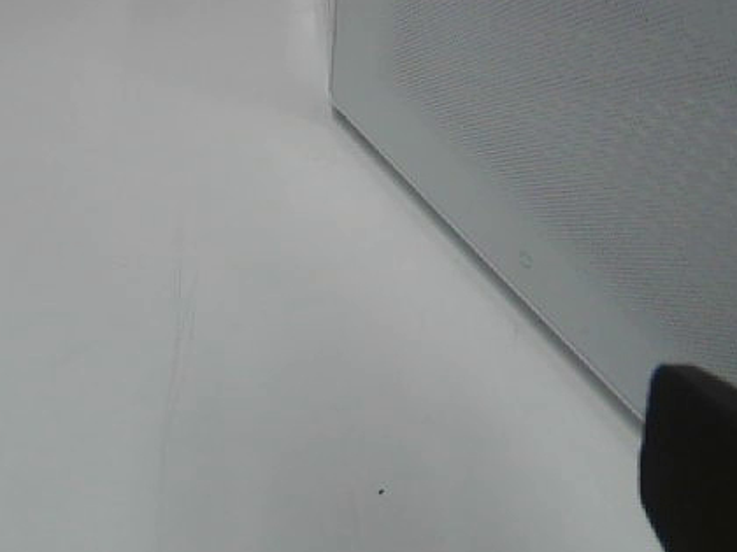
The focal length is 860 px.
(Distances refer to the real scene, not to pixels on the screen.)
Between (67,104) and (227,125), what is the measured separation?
105 mm

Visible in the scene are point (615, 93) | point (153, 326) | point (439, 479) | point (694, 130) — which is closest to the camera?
point (694, 130)

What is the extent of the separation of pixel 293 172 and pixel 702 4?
0.893 feet

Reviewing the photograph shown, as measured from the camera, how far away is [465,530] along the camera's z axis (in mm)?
387

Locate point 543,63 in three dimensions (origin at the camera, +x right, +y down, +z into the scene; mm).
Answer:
(74, -91, 372)

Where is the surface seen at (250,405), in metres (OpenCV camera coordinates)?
(-0.057, 0.062, 0.416)

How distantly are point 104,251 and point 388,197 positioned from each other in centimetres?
16.6

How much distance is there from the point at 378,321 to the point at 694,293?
158 mm

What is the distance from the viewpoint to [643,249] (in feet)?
1.210

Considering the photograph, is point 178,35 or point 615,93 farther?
point 178,35

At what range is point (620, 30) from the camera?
0.330 meters

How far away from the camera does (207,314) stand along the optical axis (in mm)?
447

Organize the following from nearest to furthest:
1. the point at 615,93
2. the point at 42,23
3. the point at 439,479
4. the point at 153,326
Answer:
the point at 615,93 → the point at 439,479 → the point at 153,326 → the point at 42,23

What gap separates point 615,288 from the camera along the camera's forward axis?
39.4cm

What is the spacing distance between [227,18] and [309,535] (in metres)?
0.384

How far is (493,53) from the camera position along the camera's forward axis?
0.394 meters

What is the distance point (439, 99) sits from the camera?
44.5cm

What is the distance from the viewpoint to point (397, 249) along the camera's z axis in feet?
1.591

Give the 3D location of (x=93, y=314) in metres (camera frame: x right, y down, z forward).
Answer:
(-0.142, 0.020, 0.441)

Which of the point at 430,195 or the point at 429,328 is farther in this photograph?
the point at 430,195

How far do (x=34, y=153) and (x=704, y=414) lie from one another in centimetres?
47.9

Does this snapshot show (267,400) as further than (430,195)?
No

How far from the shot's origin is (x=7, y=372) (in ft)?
1.364
